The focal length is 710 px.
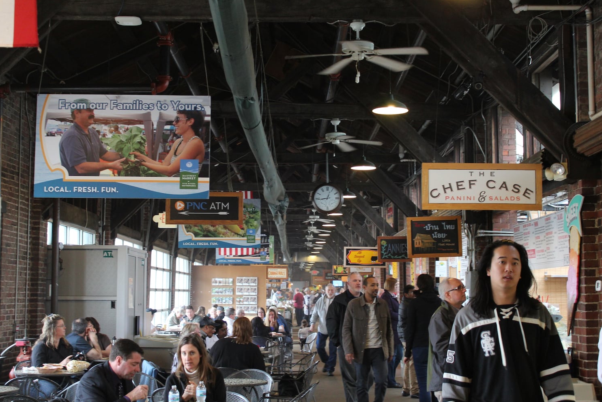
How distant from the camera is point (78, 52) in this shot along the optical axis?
458 inches

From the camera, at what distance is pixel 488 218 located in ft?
36.9

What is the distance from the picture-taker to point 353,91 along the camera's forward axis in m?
12.2

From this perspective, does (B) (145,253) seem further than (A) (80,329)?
Yes

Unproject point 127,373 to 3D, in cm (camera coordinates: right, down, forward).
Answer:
(-131, 131, 533)

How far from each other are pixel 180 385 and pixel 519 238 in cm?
651

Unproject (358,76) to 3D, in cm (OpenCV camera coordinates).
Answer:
(72, -156, 886)

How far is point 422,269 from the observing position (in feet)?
58.0

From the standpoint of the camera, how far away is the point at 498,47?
33.8ft

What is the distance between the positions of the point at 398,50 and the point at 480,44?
3.16ft

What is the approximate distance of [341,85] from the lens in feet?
41.0

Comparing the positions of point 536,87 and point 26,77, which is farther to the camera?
point 26,77

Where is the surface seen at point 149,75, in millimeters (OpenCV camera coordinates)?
(-2782, -2304, 12973)

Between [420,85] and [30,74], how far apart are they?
6699 millimetres

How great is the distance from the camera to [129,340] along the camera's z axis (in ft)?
18.3

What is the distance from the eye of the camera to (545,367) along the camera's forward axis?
3.52 meters

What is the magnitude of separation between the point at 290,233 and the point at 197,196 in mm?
37854

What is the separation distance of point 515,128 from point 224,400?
6.91 m

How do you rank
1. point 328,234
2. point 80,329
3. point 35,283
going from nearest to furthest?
point 80,329
point 35,283
point 328,234

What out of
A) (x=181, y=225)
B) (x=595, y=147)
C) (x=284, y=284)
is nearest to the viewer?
(x=595, y=147)

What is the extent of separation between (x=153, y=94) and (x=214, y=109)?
2.50m

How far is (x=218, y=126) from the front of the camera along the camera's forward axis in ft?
54.5

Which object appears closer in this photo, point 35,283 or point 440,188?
point 440,188
